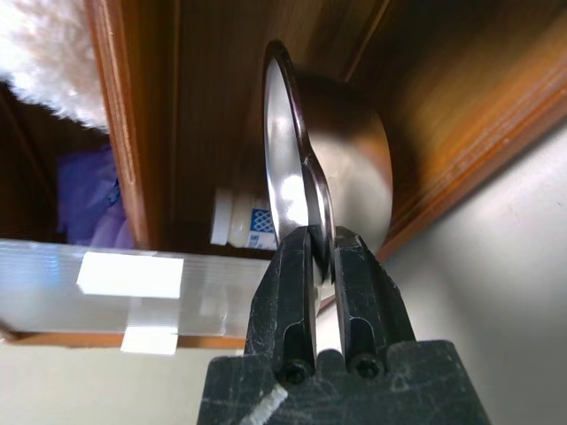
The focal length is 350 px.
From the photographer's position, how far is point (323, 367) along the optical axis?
63 millimetres

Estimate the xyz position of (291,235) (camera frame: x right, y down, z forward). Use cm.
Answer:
(0.3, 0.7, 10.9)

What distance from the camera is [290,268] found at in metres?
0.09

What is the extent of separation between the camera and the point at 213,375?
6.3 cm

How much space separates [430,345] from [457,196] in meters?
0.12

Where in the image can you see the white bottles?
[241, 223]

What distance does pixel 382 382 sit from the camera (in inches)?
2.31

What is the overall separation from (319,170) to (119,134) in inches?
4.40

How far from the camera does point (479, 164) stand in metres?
0.14

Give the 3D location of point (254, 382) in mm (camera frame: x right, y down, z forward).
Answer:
(-4, 30, 61)

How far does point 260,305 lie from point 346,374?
0.03 metres

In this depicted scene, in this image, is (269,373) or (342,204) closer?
(269,373)

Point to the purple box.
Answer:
[89, 197]

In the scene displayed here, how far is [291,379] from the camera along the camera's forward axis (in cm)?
6.5

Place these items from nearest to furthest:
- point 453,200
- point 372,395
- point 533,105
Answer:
point 372,395 → point 533,105 → point 453,200

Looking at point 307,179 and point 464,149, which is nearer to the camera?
point 307,179

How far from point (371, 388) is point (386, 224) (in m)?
0.09

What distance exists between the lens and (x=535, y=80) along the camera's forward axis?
0.387 ft

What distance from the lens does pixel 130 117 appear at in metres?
0.16
